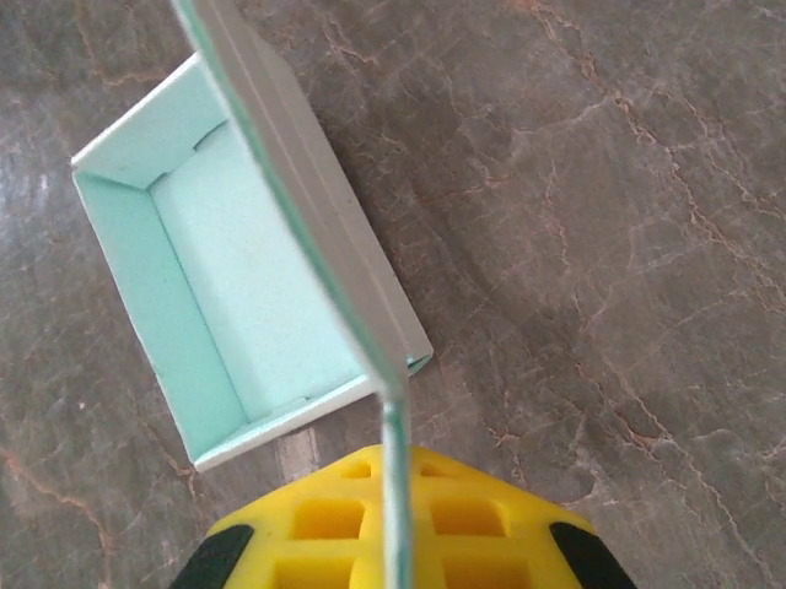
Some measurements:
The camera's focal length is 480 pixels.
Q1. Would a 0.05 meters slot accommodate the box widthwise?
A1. No.

